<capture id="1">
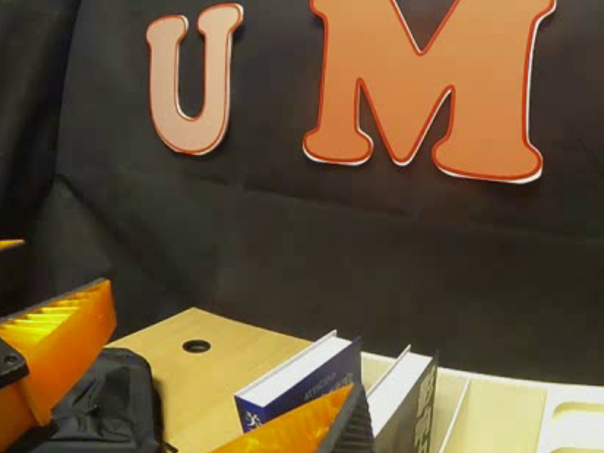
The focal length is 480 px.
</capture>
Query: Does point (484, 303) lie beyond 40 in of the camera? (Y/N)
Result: N.
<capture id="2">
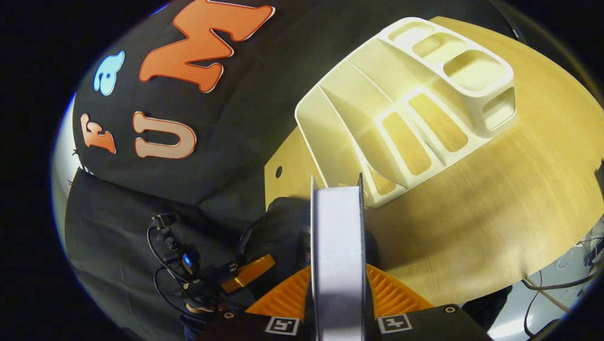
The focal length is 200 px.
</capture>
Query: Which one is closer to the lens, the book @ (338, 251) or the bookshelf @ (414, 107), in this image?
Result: The book.
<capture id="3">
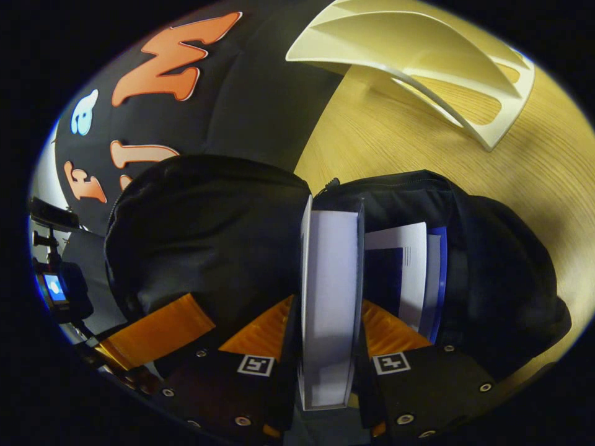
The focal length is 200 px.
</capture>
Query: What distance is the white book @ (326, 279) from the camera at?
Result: 4.1 in.
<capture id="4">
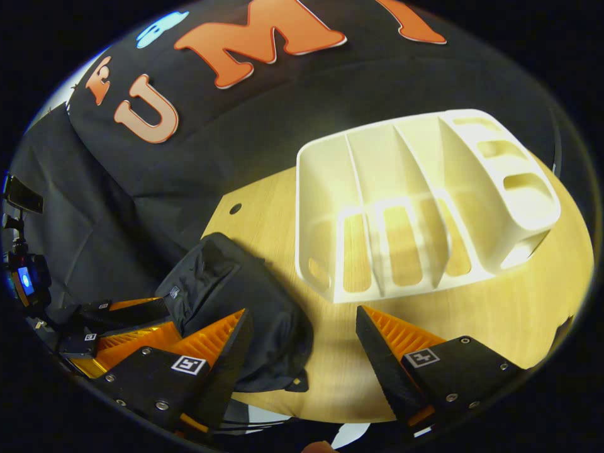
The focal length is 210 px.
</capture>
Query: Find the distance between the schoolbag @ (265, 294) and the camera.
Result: 12.6 in.
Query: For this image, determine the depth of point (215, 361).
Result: 2.9 in.
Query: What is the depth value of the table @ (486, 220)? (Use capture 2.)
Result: 6.8 in.
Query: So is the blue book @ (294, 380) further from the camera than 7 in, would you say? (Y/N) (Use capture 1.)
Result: Y.
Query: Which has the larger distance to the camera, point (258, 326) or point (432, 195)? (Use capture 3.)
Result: Point (432, 195).
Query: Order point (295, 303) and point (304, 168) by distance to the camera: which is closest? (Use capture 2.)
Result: Point (295, 303).
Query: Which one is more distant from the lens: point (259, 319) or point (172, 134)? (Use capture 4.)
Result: Point (172, 134).
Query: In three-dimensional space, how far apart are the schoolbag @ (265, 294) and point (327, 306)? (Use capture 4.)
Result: 4.2 in.
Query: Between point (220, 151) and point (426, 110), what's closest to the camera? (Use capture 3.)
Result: Point (426, 110).
